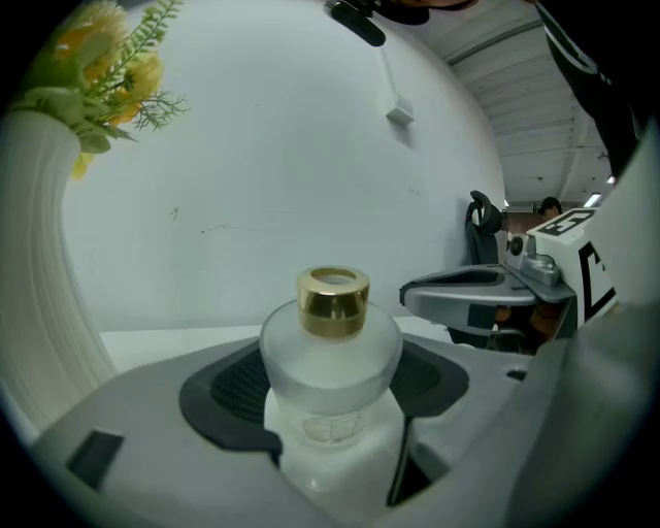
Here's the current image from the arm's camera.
I want to know how far the gold cap located at (333, 308) is from the camera.
5.5 cm

closest to cam between the surface at (364, 232) and the surface at (213, 184)?
The surface at (213, 184)

Does the gap between the lens and the surface at (399, 198) exceed 20 cm?
Yes

Estimate depth: the surface at (306, 382).
5.5 cm

What distance is there between the surface at (364, 232) and the gold cap located at (333, 308)?
29.4 cm

Could you estimate how far the surface at (315, 192) is from the camera?
27.2 cm

Please tell me the depth of the surface at (243, 287) as seen from the camera.
24.5 cm

